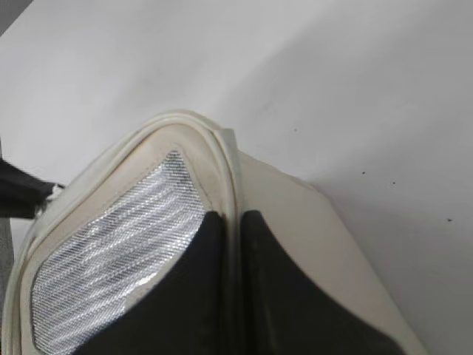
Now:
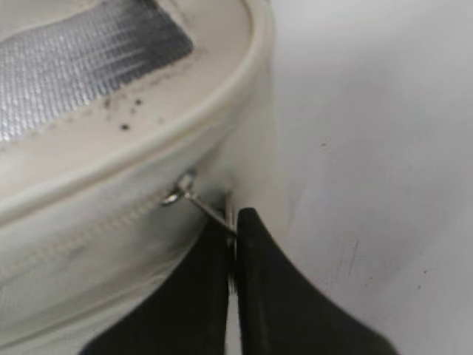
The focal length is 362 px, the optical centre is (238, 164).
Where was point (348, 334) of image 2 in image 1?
on the gripper
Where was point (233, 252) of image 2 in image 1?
on the gripper
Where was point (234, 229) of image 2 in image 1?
on the gripper
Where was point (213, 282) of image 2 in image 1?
on the gripper
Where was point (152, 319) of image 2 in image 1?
on the gripper
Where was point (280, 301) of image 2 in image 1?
on the gripper
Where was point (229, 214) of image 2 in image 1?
on the gripper
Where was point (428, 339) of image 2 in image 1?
out of view
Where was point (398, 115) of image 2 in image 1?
out of view
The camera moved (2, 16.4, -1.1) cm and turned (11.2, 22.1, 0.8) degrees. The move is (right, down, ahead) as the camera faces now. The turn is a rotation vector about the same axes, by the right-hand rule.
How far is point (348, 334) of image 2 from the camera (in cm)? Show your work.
Same point in image 1: it moves with the camera, so can't triangulate
Depth by eye: about 5.8 cm
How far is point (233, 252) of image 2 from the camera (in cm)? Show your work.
Same point in image 1: it moves with the camera, so can't triangulate
Depth by eye: about 11.3 cm
